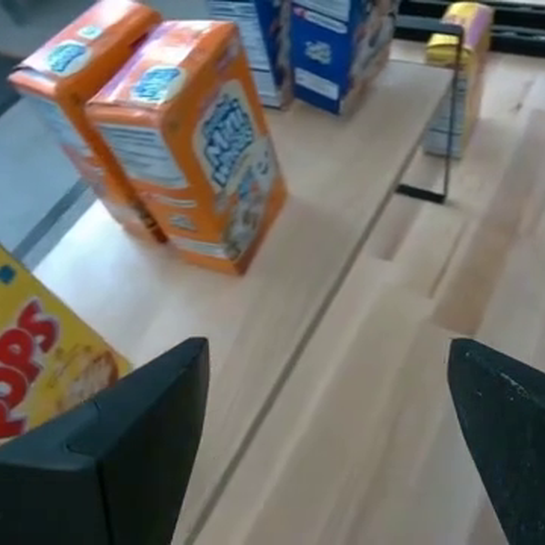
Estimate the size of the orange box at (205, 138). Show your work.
Physical size ≈ 12.1 cm
Edge pixels: (144, 44), (265, 231)
Size in pixels = √((265 − 144)² + (231 − 44)²) = 223 px
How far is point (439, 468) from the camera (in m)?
0.35
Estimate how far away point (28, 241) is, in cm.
183.8
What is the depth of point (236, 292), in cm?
29.1
